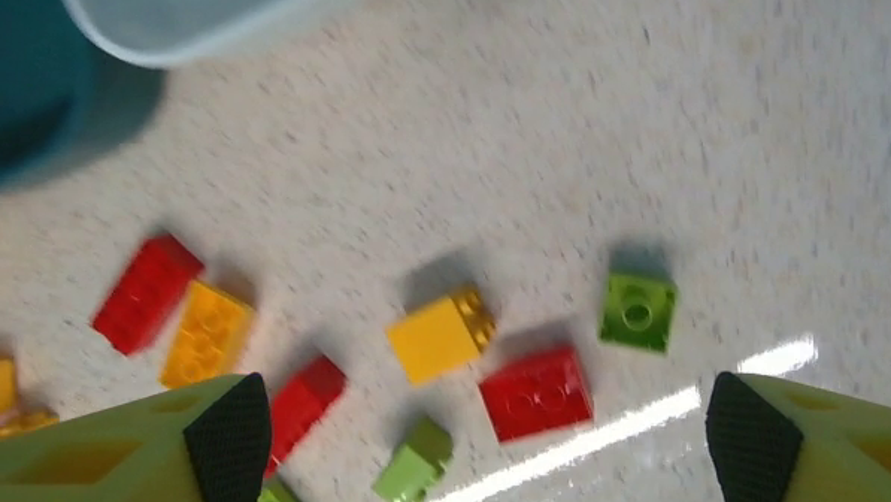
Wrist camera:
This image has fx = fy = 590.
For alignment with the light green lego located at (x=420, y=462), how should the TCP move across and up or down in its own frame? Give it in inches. 1.2 left and 6.7 down
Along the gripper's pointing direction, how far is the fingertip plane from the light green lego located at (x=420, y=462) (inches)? 4.8
